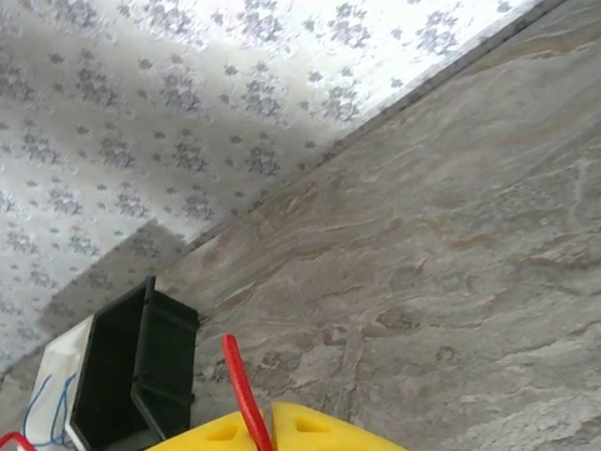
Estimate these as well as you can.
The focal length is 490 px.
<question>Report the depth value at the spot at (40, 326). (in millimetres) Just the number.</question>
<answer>824</answer>
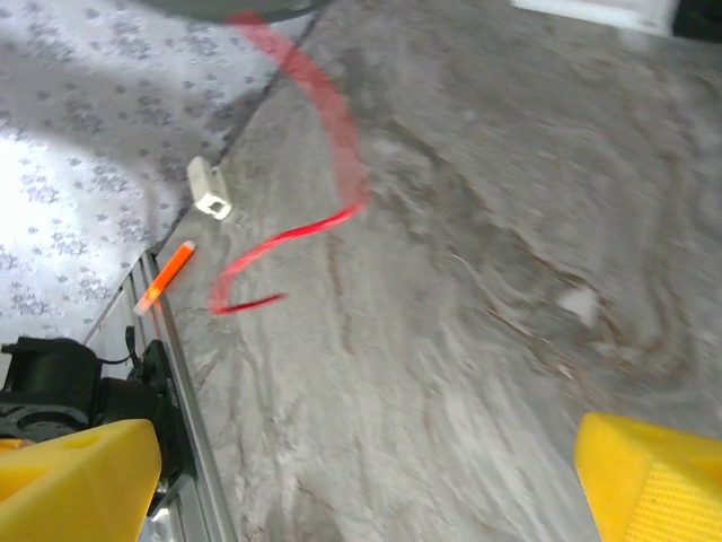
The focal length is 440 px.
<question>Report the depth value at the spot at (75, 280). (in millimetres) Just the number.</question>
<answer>674</answer>
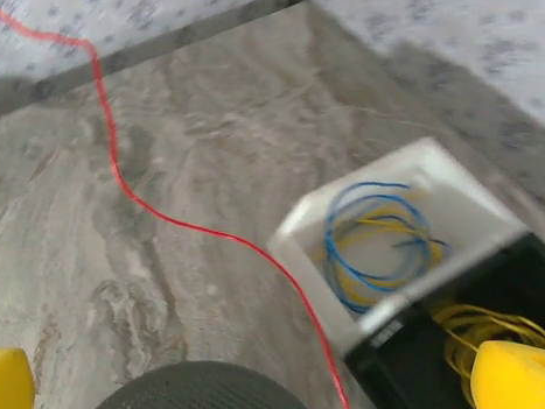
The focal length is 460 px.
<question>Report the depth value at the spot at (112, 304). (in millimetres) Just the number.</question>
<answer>430</answer>
